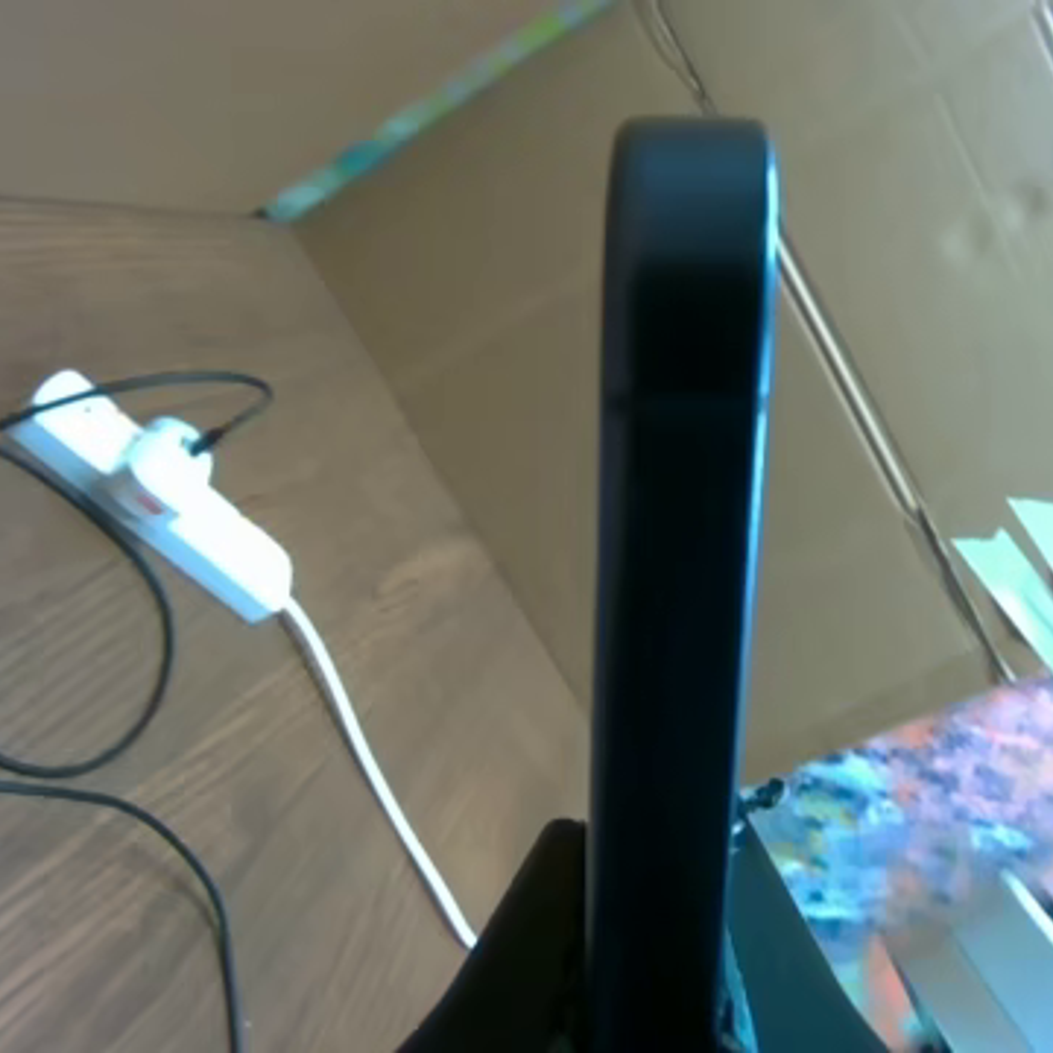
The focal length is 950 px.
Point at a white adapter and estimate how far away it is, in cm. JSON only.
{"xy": [121, 463], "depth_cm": 58.1}
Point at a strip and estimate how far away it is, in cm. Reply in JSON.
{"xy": [1051, 630], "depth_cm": 100.7}
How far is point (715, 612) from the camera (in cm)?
6.1
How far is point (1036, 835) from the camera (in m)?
1.079
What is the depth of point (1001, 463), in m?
0.970
